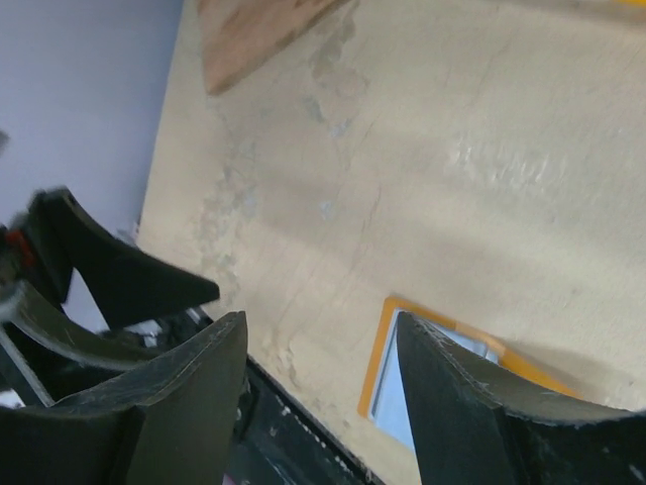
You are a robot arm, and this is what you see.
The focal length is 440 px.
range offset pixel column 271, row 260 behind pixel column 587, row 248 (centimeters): 19.0
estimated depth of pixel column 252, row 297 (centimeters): 46.0
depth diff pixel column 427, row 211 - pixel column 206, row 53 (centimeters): -17.8
